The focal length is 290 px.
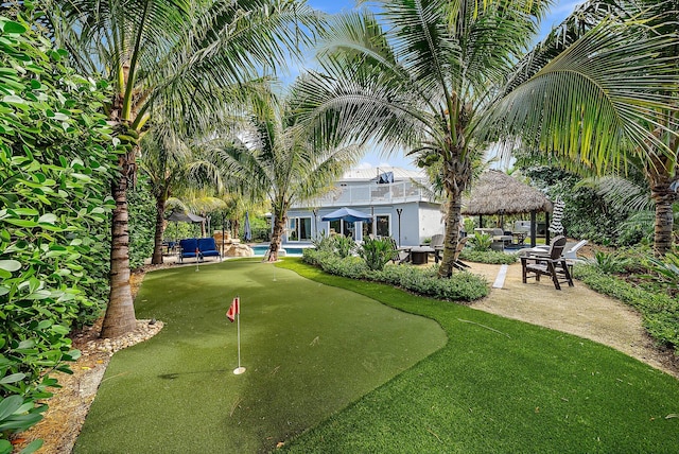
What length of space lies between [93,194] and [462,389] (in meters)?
3.91

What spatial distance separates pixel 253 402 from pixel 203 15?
5015mm

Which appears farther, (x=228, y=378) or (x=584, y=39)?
(x=584, y=39)

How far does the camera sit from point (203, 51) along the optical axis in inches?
159

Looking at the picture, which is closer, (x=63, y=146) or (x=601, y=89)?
(x=63, y=146)

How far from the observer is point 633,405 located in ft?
8.02

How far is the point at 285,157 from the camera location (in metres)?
10.6

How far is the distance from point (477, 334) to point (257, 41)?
5230mm

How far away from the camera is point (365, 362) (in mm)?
3201

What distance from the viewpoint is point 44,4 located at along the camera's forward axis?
284 cm

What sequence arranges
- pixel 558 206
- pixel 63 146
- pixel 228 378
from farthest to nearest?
pixel 558 206 → pixel 228 378 → pixel 63 146

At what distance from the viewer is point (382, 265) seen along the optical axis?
8.09 metres

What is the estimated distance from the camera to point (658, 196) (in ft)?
20.3

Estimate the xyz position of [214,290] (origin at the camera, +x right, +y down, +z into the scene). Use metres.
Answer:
(-2.92, 1.48, 6.75)

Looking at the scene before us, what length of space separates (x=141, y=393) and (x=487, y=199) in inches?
650

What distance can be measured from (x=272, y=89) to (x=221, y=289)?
463cm

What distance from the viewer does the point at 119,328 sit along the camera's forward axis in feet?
13.2

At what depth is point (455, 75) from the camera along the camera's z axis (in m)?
5.16

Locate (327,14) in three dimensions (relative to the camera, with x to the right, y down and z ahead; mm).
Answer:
(-193, -3373, 4574)

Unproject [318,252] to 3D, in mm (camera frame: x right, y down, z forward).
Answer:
(-838, 1053, 11688)

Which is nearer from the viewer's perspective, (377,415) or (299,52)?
(377,415)

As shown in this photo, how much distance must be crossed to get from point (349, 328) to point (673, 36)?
5.07m

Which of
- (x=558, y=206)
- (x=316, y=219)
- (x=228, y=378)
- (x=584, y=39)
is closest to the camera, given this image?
(x=228, y=378)
